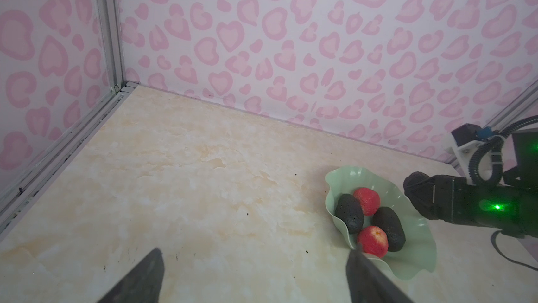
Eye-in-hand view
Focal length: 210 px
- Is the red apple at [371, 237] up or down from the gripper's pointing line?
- Down
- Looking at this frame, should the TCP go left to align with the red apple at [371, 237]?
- No
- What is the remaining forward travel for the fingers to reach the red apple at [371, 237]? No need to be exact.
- 22 cm
